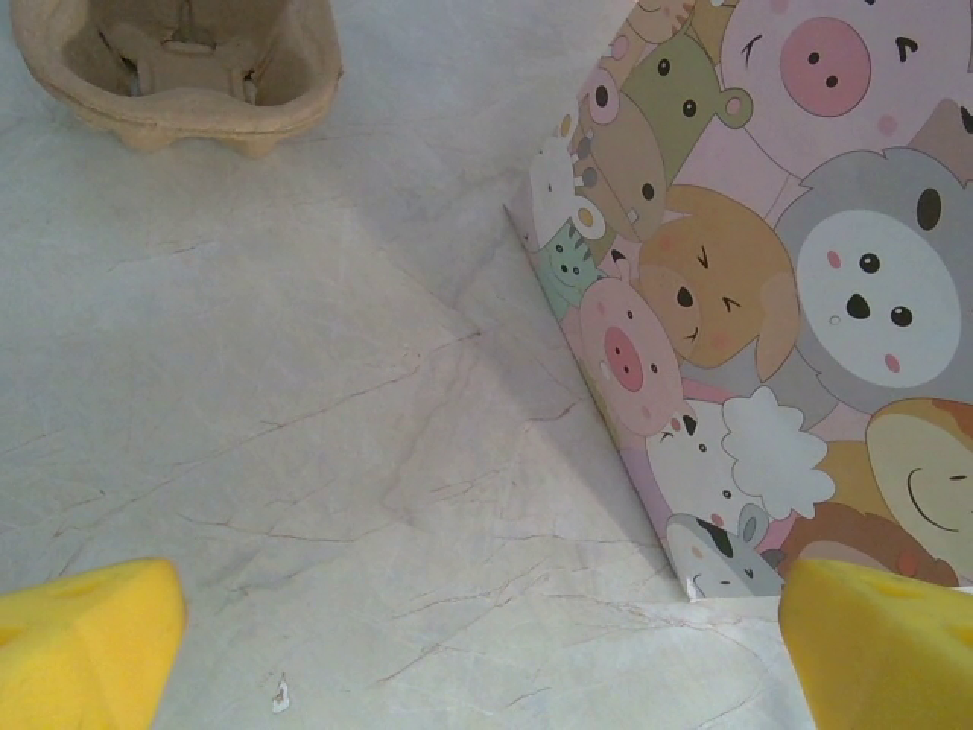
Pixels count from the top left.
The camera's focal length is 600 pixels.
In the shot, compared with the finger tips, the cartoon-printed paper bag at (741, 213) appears higher.
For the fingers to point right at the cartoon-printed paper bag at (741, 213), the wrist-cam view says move up.
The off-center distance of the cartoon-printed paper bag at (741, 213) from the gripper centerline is 8.2 cm to the right.
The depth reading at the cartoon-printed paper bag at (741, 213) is 18.5 cm.
